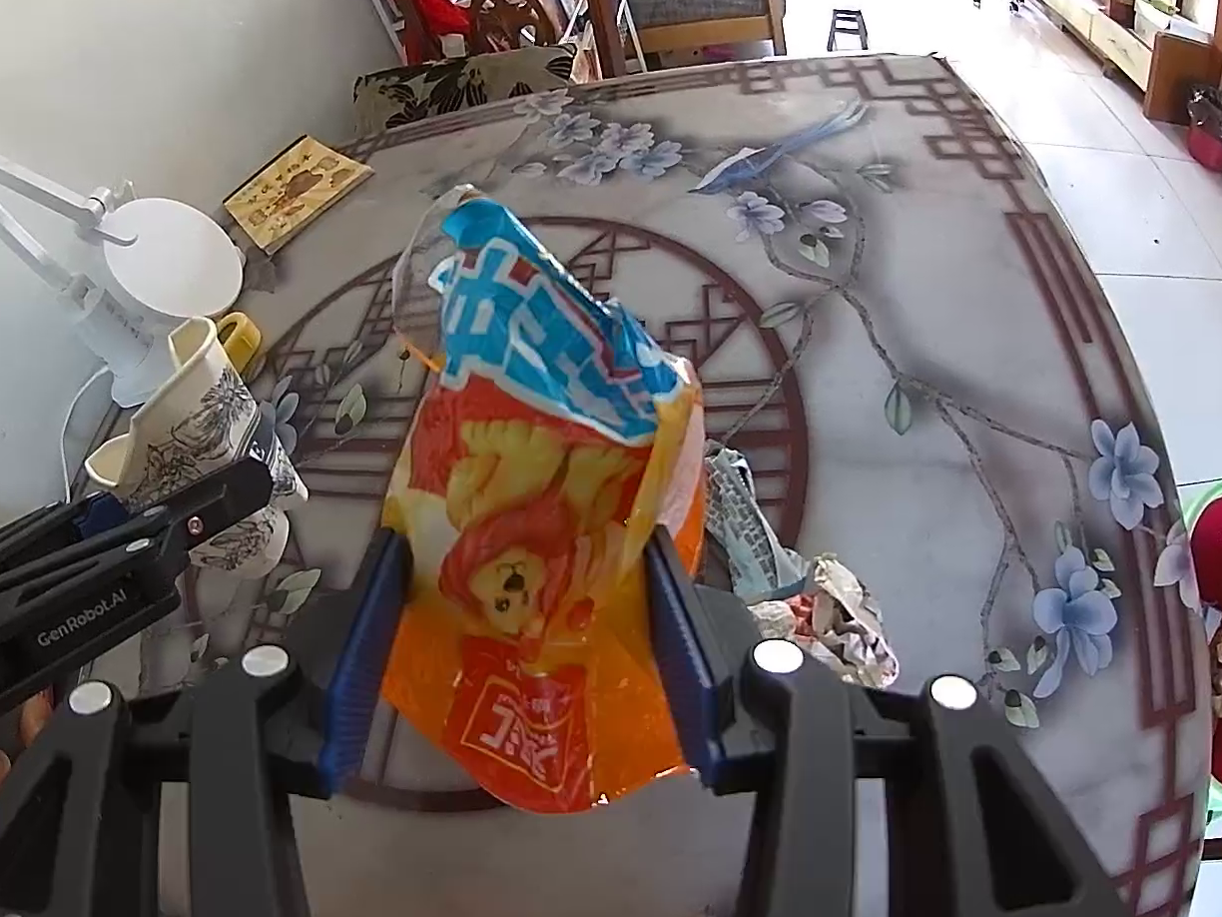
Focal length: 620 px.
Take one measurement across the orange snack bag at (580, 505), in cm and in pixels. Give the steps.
Physical size: about 6.5 cm
Endpoints: (387, 491), (700, 514)
Size in the image = sqrt((700 - 387)^2 + (514 - 491)^2) = 314 px
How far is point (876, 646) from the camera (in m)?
0.19
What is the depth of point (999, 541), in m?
0.22
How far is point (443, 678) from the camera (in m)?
0.12
